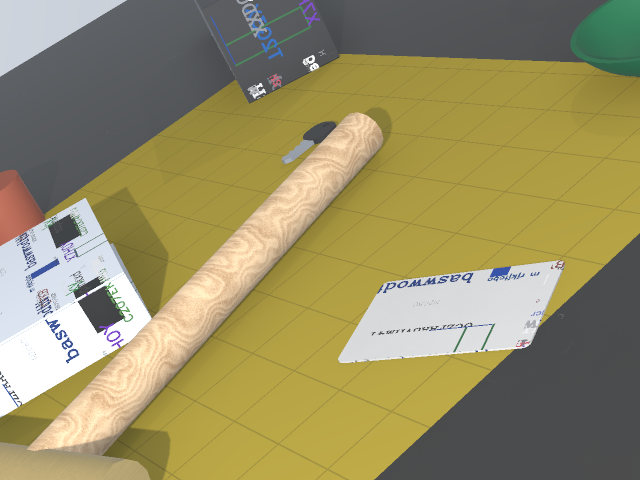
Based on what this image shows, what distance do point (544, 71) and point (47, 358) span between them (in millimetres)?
297

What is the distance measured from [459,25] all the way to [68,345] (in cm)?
33.3

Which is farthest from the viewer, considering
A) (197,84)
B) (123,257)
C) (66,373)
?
(197,84)

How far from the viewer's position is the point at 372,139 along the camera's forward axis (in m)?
0.651

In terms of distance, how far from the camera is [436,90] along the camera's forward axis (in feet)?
2.318

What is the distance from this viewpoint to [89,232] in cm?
65.8

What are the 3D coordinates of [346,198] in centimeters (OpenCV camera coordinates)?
(1.4, -2.1, 63.7)

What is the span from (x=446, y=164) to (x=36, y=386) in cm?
22.7

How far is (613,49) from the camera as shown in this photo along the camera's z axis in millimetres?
631

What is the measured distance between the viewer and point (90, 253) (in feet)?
2.074

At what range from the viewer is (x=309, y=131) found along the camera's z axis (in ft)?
2.388

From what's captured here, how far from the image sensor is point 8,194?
2.568ft

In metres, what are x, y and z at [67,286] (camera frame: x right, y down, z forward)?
(-0.123, 0.023, 0.609)

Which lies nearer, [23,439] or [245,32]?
[23,439]

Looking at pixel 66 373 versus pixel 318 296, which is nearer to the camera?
pixel 318 296

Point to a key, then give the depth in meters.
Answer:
(310,139), 0.717 meters

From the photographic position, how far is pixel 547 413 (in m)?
0.424

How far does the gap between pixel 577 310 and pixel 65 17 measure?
3343 mm
